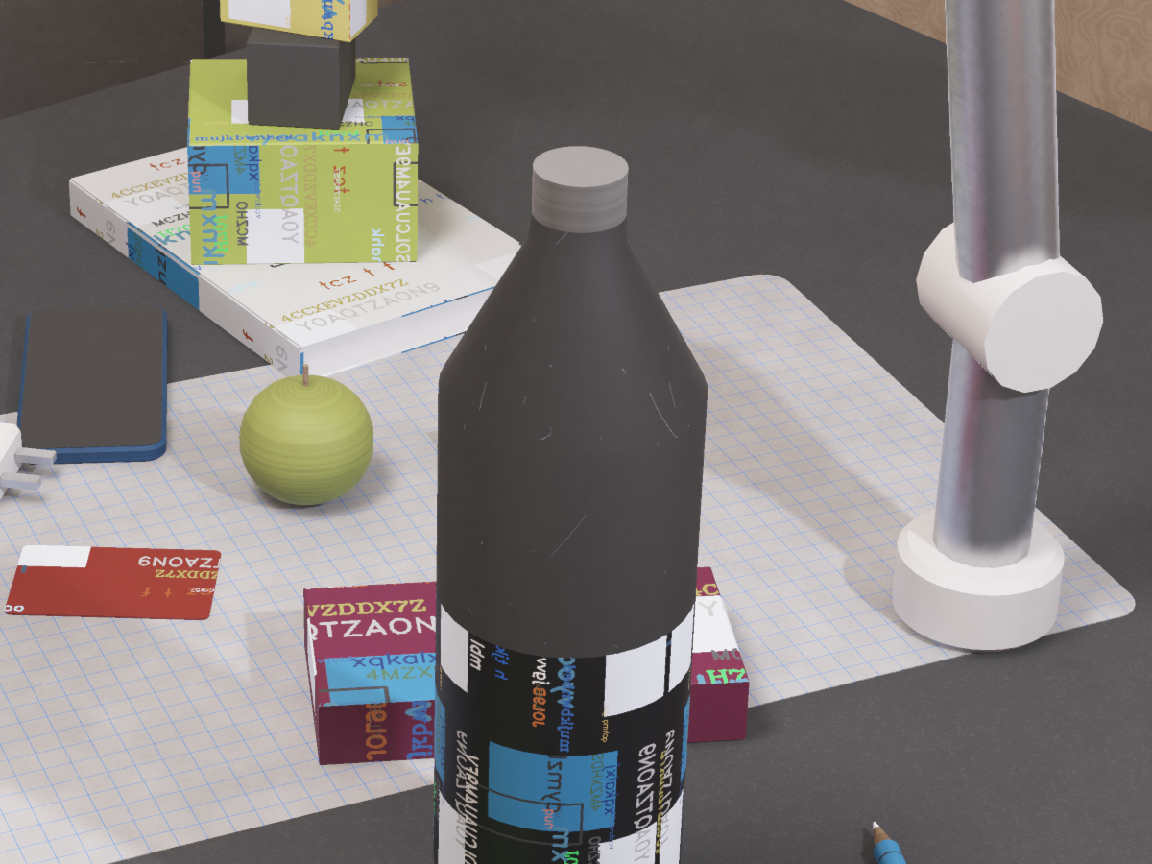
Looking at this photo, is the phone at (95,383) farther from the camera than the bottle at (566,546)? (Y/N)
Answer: Y.
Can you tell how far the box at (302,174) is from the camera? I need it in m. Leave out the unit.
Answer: 1.53
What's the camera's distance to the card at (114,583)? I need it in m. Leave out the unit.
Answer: 1.33
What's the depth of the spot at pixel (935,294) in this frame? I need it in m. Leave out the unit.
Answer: 1.26
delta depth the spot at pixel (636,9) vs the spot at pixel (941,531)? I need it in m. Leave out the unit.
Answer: 0.60
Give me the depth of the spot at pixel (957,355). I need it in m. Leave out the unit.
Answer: 1.26
